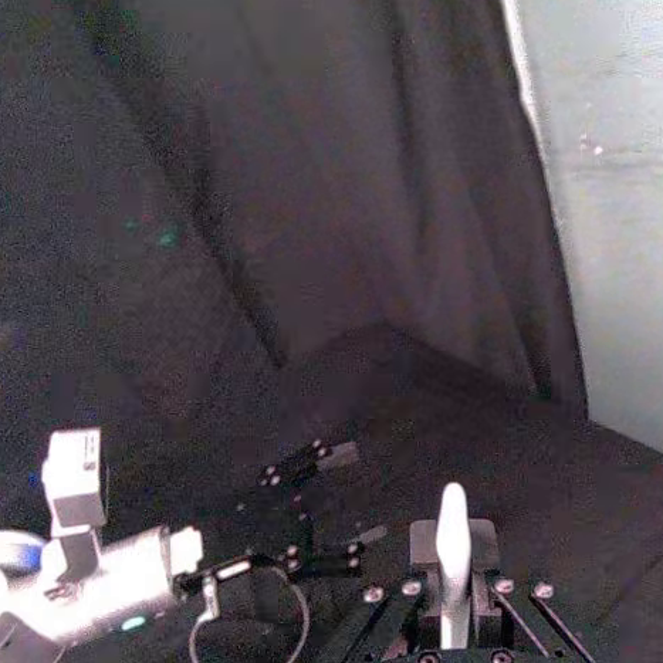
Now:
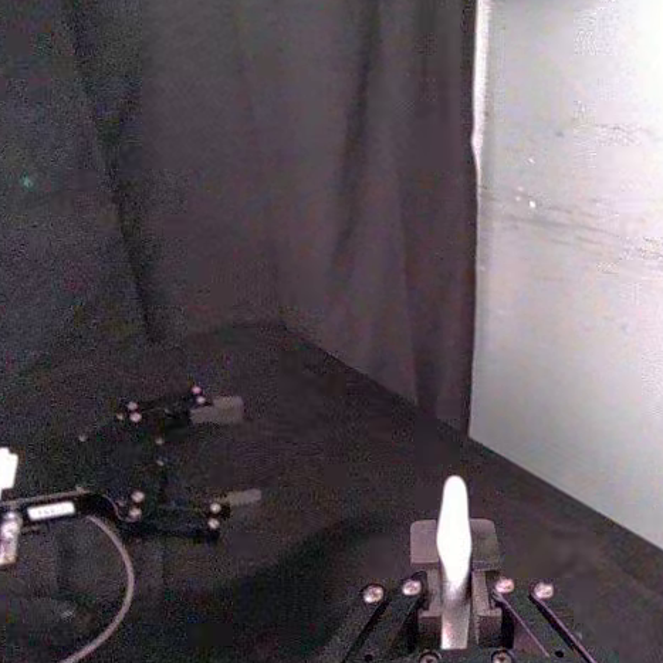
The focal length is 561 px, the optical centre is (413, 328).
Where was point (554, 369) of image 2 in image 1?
[657, 308]
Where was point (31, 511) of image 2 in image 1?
[220, 573]
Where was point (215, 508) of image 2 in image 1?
[352, 549]
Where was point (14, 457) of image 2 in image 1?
[198, 534]
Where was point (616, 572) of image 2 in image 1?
out of view
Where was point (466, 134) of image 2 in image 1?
[513, 94]
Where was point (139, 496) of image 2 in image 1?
[293, 549]
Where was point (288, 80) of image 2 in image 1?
[330, 101]
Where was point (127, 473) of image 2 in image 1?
[278, 533]
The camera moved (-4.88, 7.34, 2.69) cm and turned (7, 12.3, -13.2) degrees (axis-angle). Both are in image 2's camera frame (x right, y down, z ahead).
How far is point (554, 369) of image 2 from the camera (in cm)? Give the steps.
In image 1: (657, 308)
Lens distortion: small
Corrected for the turn = (657, 308) rotated by (-7, -12.3, 13.2) degrees = (517, 415)
Shift in y = 415 - 369 = 46 px
Pixels from centre = 415 - 328 = 87 px
Depth = (focal length · move down - pixels from centre · move ahead) / shift = (561 · 7.34 - 87 · 2.69) / 46 = (4117.74 - 234.03) / 46 = 3883.71 / 46 = 84.4 cm
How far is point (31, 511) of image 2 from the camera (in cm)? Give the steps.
In image 1: (220, 573)
Lens distortion: small
Corrected for the turn = (220, 573) rotated by (-7, -12.3, 13.2) degrees = (-18, 619)
Shift in y = 619 - 511 = 108 px
Pixels from centre = 619 - 328 = 291 px
Depth = (focal length · move down - pixels from centre · move ahead) / shift = (561 · 7.34 - 291 · 2.69) / 108 = (4117.74 - 782.79) / 108 = 3334.95 / 108 = 30.9 cm
